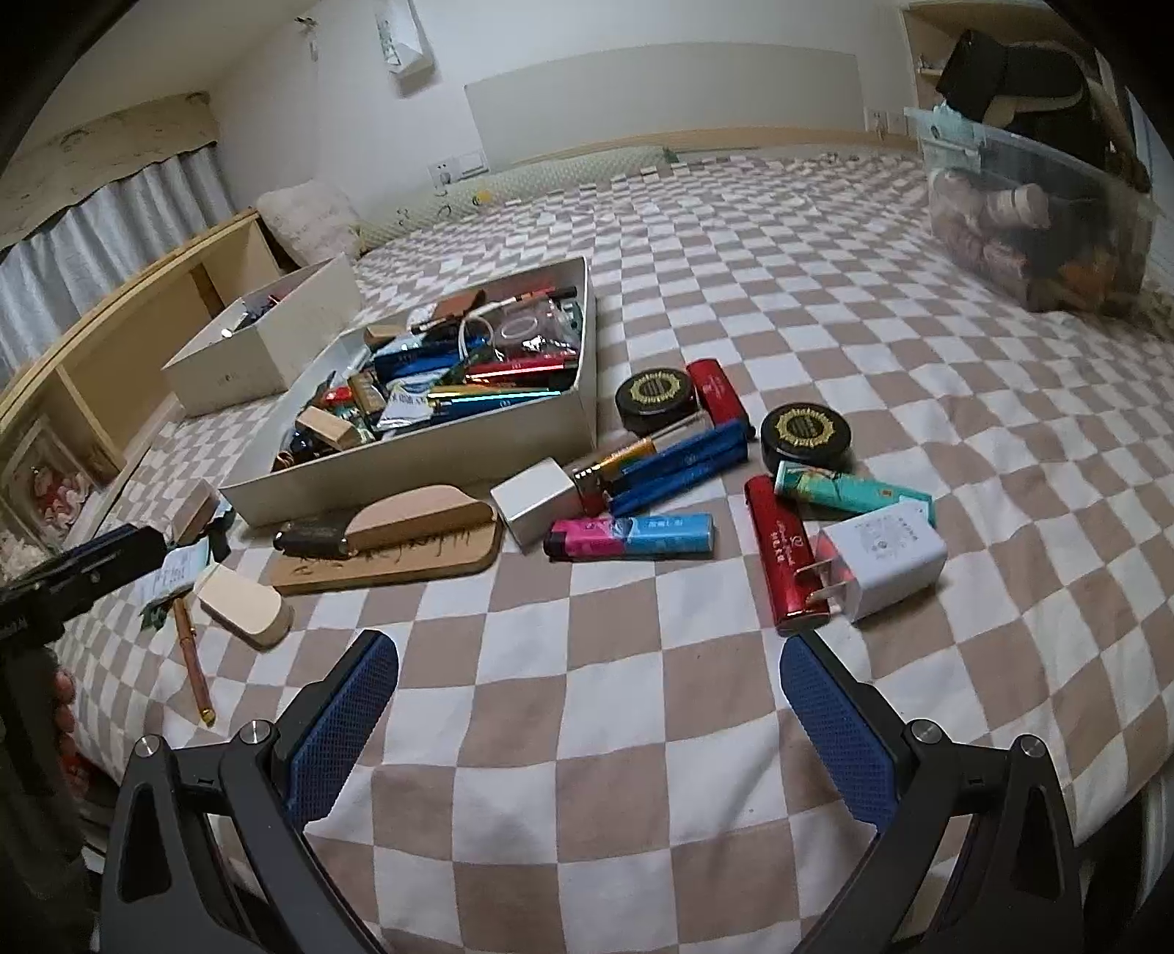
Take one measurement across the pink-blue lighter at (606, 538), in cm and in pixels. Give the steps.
Physical size ~ 8.1 cm
Endpoints: (542, 540), (715, 535)
Size in the image = sqrt((715 - 542)**2 + (540 - 535)**2) = 173 px
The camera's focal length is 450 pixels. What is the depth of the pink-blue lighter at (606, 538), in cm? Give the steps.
Distance = focal length * physical size / size in the image = 450 * 8.1 / 173 = 21.1 cm
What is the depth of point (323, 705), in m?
0.07
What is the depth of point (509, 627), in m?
0.19
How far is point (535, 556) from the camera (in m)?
0.22
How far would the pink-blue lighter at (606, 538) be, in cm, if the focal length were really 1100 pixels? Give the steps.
Distance = focal length * physical size / size in the image = 1100 * 8.1 / 173 = 51.5 cm
